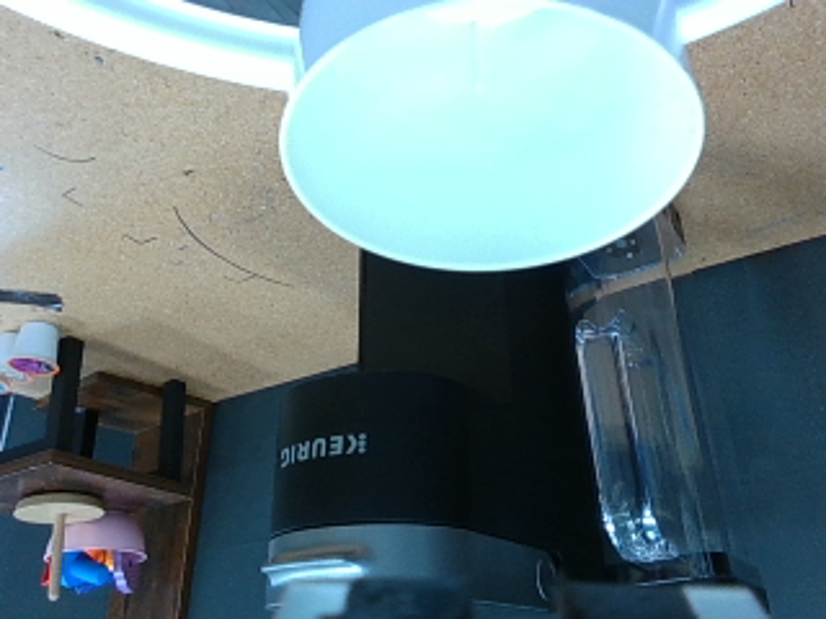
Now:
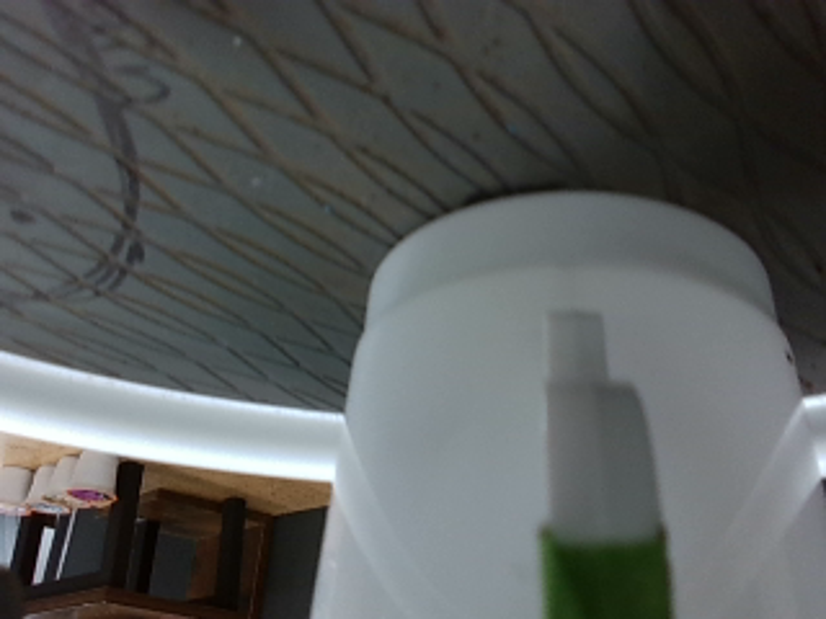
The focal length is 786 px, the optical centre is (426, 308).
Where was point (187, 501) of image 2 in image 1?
[127, 384]
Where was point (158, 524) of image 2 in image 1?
[97, 414]
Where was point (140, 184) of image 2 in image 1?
out of view
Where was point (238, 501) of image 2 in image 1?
[179, 384]
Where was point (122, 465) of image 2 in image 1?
[62, 341]
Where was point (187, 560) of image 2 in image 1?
[126, 454]
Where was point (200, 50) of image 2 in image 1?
out of view
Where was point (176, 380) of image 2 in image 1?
out of view
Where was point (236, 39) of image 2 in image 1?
out of view
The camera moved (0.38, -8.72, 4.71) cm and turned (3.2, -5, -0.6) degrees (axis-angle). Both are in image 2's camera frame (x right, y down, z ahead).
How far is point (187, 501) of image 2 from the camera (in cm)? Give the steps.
In image 1: (127, 384)
Lens distortion: small
Corrected for the turn = (127, 384) rotated by (-3.2, 5, 0.6) degrees = (200, 423)
Disparity in y = 423 − 501 = -78 px
Pixels from centre = 423 − 308 = 115 px
Depth = (focal length × move down − pixels from centre × move ahead) ÷ disparity = (786 × (-8.72) − 115 × 4.71) ÷ (-78) = (-6853.92 − 541.65) ÷ (-78) = -7395.57 ÷ (-78) = 94.8 cm
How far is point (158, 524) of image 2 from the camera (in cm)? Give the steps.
In image 1: (97, 414)
Lens distortion: small
Corrected for the turn = (97, 414) rotated by (-3.2, 5, 0.6) degrees = (171, 452)
Disparity in y = 452 − 524 = -72 px
Pixels from centre = 452 − 308 = 144 px
Depth = (focal length × move down − pixels from centre × move ahead) ÷ disparity = (786 × (-8.72) − 144 × 4.71) ÷ (-72) = (-6853.92 − 678.24) ÷ (-72) = -7532.16 ÷ (-72) = 104.6 cm
